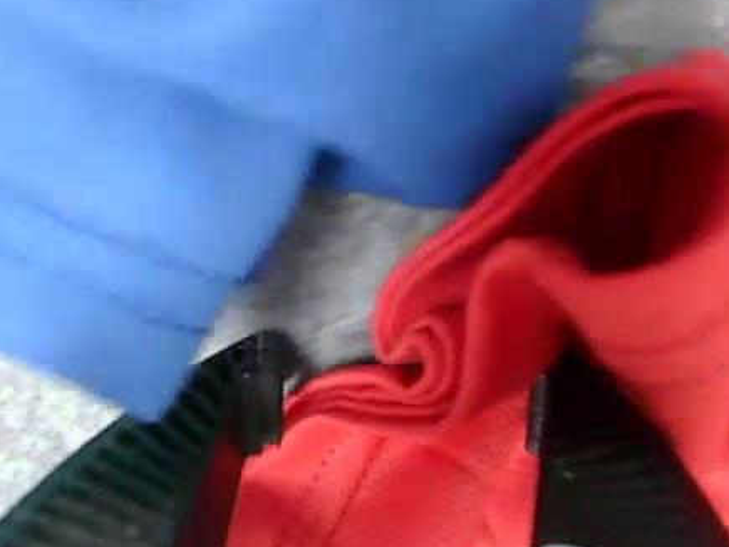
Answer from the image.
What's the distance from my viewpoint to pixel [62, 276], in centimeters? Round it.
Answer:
7
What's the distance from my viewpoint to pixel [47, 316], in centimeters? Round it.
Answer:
7
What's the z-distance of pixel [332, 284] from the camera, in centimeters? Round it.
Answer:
11
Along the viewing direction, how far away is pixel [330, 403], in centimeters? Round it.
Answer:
12
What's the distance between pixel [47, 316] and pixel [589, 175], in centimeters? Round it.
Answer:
7
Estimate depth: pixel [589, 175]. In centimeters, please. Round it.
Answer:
10
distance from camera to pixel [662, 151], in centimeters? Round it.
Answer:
10
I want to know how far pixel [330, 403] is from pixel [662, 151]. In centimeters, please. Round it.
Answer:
6
